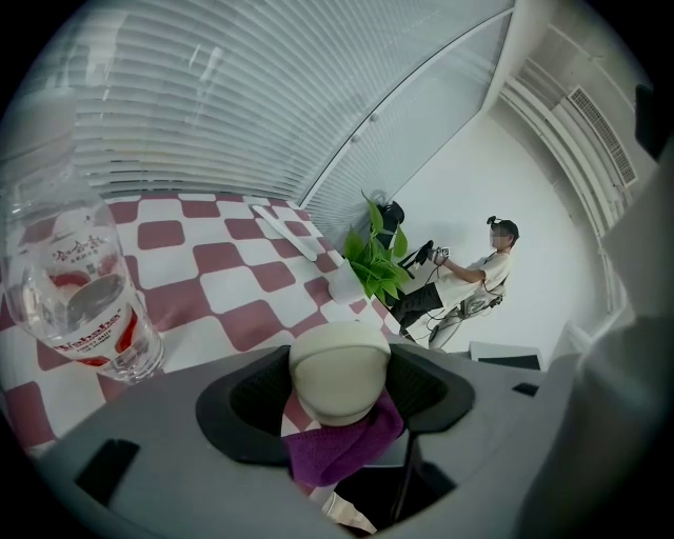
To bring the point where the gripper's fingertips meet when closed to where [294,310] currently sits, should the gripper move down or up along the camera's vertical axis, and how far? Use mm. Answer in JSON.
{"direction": "down", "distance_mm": 25}

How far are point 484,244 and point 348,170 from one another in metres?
1.514

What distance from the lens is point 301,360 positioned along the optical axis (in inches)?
2.87

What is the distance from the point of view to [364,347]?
2.87 inches

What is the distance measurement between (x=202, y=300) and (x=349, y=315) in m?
0.298

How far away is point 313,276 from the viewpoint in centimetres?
38.4

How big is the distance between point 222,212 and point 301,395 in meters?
0.403

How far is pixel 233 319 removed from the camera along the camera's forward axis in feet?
0.669

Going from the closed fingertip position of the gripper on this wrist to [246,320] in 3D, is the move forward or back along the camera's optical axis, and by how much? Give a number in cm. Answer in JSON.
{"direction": "forward", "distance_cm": 10.7}

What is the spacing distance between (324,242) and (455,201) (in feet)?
4.830

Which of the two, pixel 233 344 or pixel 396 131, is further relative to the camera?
pixel 396 131

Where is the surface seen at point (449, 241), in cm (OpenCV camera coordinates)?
(110.3, -26.6, 138.4)

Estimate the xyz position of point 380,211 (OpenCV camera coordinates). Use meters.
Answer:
(0.392, -0.528, 1.390)

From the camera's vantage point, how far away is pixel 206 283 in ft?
0.678

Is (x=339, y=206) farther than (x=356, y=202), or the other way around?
(x=356, y=202)

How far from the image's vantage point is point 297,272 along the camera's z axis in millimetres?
357

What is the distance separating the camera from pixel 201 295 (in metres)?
0.191

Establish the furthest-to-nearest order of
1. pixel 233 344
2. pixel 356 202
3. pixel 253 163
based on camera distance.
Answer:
pixel 356 202
pixel 253 163
pixel 233 344

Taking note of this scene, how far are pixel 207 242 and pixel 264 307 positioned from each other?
16.6 centimetres

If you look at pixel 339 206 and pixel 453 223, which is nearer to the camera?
pixel 339 206

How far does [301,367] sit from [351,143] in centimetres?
67.8

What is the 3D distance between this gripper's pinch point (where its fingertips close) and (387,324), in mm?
389

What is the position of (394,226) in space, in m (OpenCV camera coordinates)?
(0.575, -0.425, 1.546)

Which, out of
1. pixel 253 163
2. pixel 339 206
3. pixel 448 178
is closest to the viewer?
pixel 253 163

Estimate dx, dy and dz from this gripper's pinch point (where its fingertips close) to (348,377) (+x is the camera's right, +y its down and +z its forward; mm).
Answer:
(-3, 3, -37)

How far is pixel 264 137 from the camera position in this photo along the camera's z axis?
0.319m

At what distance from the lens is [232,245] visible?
0.927ft
